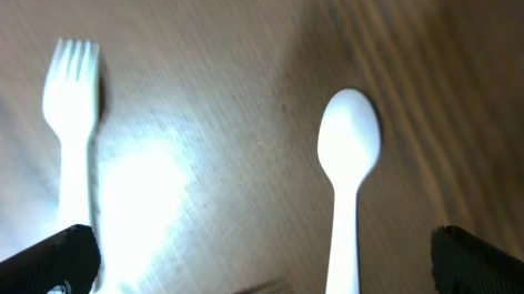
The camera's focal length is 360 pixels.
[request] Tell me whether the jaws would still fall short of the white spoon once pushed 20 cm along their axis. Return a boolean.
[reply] False
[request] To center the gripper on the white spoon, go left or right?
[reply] Going by the photo, right.
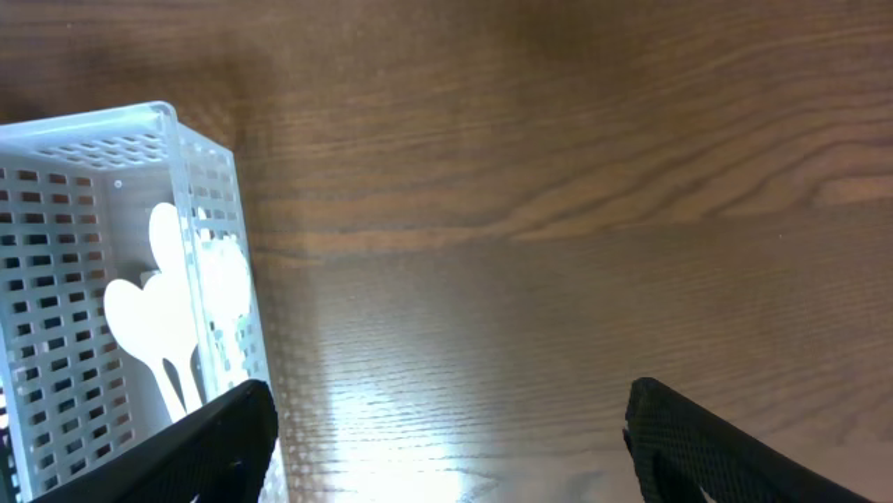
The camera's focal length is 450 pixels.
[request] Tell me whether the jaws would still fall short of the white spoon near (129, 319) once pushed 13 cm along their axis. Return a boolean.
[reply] True
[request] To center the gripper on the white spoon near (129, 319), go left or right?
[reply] Going by the photo, left.
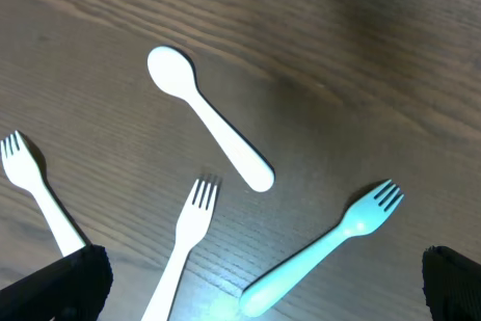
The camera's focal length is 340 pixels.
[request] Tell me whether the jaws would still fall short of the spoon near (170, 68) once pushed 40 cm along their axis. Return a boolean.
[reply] False
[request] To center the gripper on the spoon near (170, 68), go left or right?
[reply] Going by the photo, left.
